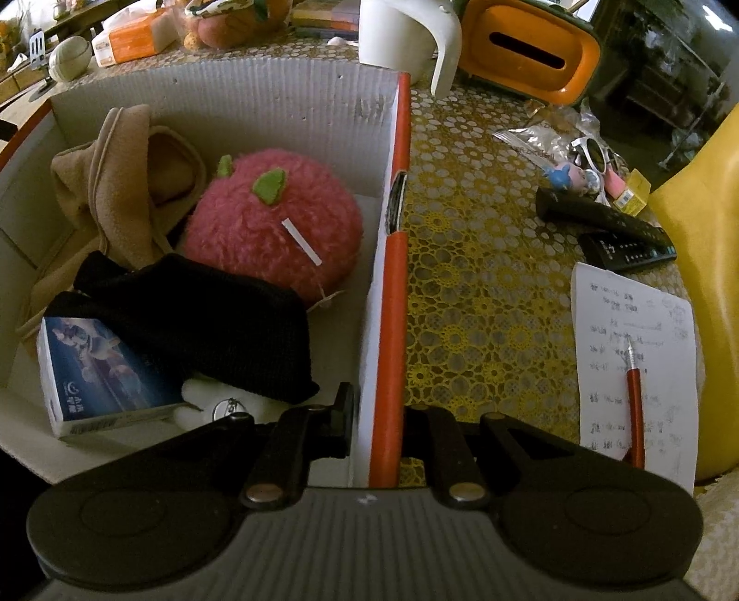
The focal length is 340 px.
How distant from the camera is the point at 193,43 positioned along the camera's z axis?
0.348m

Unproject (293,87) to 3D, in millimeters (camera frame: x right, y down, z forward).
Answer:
(-44, -131, 167)

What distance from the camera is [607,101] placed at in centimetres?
149.6

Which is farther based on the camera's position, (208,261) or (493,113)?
(493,113)

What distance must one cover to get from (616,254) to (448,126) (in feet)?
0.687

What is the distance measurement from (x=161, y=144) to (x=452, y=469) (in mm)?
234

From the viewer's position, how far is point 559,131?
291 millimetres

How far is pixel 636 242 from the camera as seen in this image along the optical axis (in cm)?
26.0

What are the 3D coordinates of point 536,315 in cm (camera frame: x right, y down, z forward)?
(12.3, 0.2, 23.1)

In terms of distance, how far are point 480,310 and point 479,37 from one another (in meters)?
0.332

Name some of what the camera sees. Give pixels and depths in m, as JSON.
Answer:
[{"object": "blue carton", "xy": [102, 370], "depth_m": 0.121}, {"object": "orange holder", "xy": [527, 51], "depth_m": 0.295}, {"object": "black cloth", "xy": [203, 324], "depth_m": 0.143}, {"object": "cardboard box", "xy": [390, 287], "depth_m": 0.096}, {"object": "tan cloth", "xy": [111, 185], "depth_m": 0.138}, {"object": "red pen", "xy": [633, 370], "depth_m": 0.211}]

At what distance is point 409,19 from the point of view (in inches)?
9.85

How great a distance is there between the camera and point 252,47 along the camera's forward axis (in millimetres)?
364

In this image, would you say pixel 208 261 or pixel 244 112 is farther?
pixel 244 112

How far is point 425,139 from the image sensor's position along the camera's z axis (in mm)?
298

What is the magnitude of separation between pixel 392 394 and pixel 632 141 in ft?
7.717

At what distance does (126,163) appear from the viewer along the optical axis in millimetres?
142
